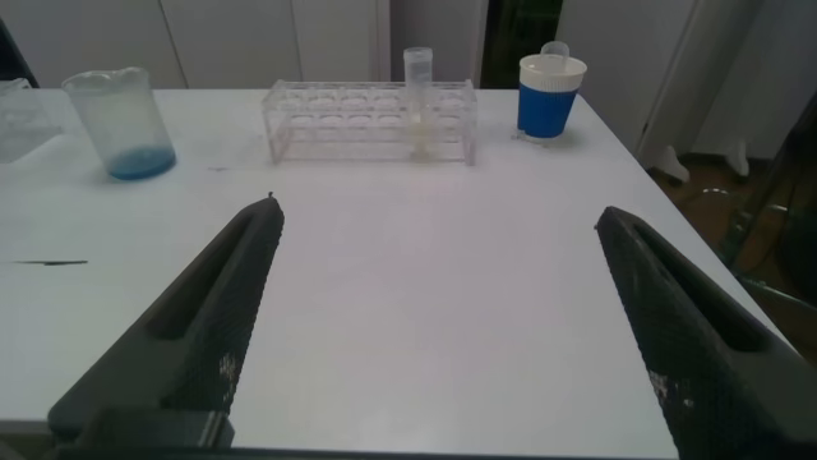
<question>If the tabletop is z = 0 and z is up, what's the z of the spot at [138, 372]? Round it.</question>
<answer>19 cm</answer>
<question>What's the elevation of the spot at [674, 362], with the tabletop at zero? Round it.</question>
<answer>18 cm</answer>
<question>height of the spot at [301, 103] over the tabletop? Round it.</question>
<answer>5 cm</answer>
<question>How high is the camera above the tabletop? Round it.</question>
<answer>25 cm</answer>
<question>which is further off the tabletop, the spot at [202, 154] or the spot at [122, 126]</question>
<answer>The spot at [122, 126]</answer>
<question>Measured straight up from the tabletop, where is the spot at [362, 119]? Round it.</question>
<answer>3 cm</answer>
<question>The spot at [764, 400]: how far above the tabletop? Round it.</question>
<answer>19 cm</answer>
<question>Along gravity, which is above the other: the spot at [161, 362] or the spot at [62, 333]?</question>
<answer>The spot at [161, 362]</answer>
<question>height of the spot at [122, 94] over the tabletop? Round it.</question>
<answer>10 cm</answer>
